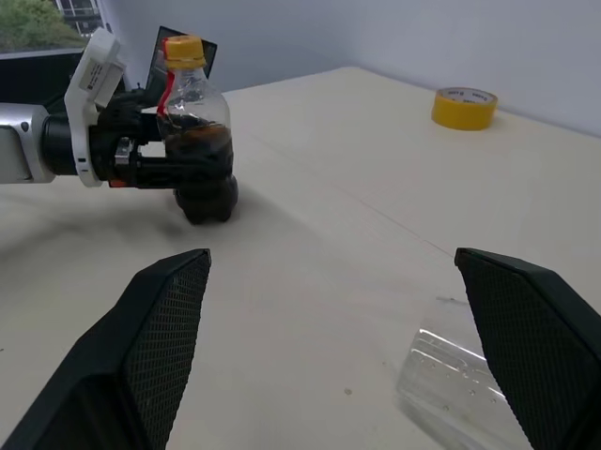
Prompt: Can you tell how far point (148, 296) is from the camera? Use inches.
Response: 2.7 in

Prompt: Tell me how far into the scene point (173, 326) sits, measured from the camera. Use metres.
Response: 0.074 m

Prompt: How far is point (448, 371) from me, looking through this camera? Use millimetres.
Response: 233 mm

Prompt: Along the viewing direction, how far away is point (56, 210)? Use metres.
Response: 0.389 m

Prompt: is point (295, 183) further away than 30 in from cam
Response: No

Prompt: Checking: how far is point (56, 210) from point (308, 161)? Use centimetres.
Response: 30.0 cm

